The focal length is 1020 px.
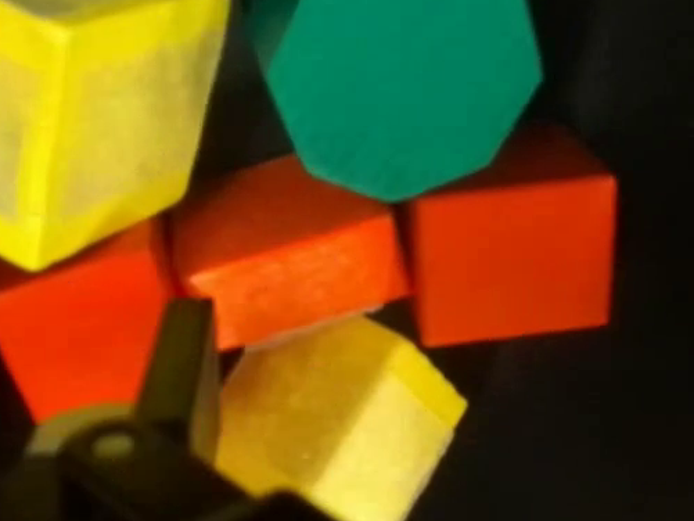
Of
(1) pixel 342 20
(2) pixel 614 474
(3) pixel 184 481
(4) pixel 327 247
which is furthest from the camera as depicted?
(2) pixel 614 474

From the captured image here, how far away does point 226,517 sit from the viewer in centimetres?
9.3

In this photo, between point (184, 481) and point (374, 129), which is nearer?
point (184, 481)

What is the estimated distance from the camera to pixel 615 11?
170 millimetres

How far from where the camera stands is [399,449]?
0.578 ft

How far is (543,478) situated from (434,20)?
0.10 meters

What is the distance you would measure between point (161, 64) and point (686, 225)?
3.68 inches

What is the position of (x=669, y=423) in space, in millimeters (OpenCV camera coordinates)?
(58, 29, 183)

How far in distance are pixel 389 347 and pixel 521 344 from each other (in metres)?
0.04

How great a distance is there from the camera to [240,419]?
0.17 metres

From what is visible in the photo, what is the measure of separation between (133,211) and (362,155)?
1.40 inches

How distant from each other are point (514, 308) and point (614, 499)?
0.04 m

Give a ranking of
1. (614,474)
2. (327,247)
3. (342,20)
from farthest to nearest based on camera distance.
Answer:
(614,474)
(327,247)
(342,20)

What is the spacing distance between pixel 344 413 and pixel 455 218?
0.04m

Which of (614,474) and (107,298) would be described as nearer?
(107,298)

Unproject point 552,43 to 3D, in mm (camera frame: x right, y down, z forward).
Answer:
(36, -38, 181)

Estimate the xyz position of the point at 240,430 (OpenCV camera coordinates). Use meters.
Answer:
(-0.018, 0.029, 0.172)

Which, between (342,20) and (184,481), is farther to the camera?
(342,20)

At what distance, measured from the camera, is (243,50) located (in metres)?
0.18

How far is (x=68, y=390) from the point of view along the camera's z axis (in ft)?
0.53

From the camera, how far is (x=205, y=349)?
5.27 inches

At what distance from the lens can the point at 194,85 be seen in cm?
15.0

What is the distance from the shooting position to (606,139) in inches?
7.18
